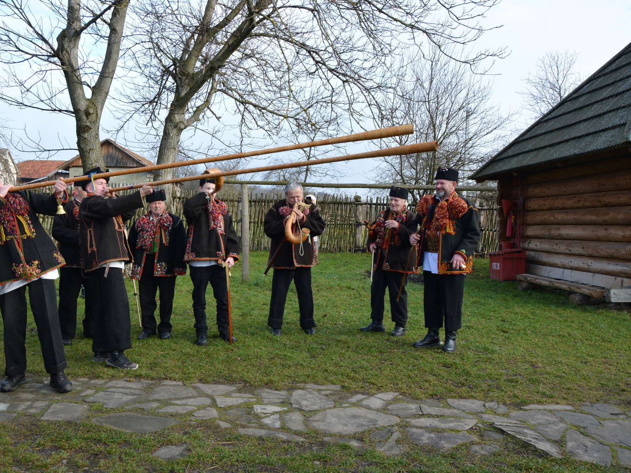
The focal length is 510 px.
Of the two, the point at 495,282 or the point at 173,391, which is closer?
the point at 173,391

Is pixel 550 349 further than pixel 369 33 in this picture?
No

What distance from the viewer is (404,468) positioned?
282 cm

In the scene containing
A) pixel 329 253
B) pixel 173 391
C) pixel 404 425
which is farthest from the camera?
pixel 329 253

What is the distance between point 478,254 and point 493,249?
0.43m

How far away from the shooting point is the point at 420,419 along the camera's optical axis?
3.52 meters

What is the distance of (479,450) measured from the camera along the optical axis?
3068 mm

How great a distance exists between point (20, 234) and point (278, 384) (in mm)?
2453

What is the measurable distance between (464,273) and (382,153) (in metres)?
2.52

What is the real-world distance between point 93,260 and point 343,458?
302cm

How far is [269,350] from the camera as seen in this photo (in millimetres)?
5307

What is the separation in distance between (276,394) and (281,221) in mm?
2482

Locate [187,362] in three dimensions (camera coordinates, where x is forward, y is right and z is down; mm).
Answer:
(4850, -1237, 1212)

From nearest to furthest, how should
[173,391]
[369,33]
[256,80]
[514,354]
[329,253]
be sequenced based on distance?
[173,391] < [514,354] < [369,33] < [256,80] < [329,253]

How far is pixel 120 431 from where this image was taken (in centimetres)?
320

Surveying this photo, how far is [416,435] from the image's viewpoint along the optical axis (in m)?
3.26

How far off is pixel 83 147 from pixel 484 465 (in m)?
7.80

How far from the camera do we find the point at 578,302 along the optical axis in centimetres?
815

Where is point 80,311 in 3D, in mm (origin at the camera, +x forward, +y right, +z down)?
(7195, -3381, 1085)

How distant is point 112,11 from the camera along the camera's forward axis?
821 cm

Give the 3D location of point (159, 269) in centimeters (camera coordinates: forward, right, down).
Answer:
(575, -179, 38)

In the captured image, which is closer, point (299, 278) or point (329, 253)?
point (299, 278)

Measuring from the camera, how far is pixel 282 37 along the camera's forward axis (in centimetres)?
777
